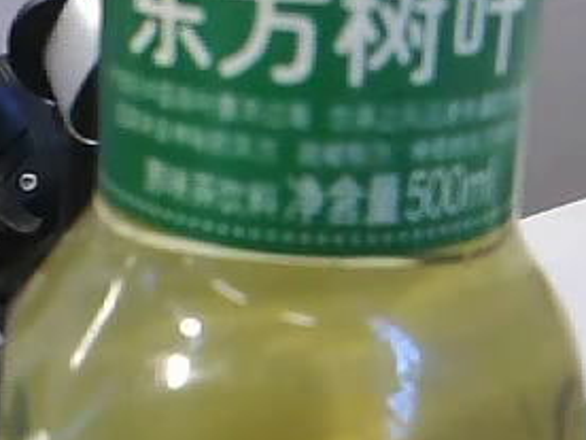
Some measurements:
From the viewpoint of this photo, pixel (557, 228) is 82 cm away.
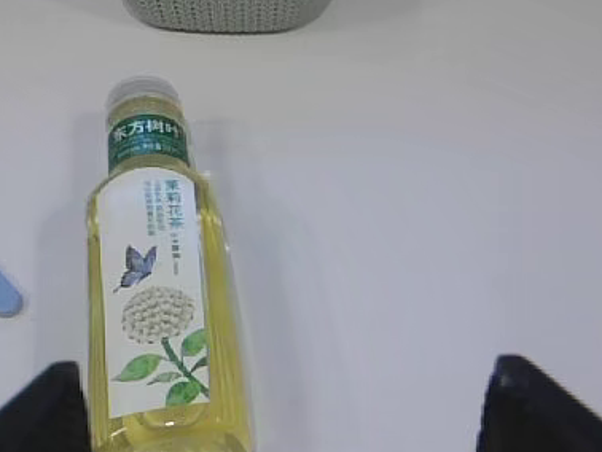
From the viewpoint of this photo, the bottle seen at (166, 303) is 31 cm away.
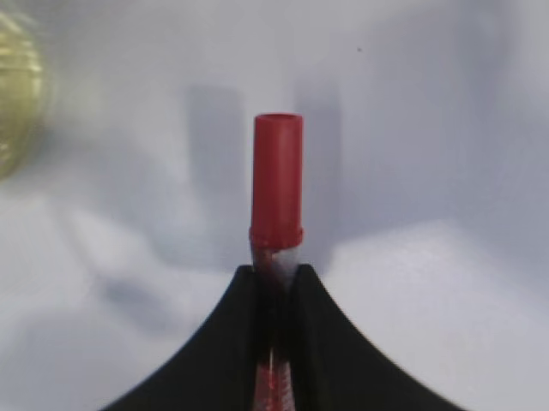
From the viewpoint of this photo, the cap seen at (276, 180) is 10 cm away.
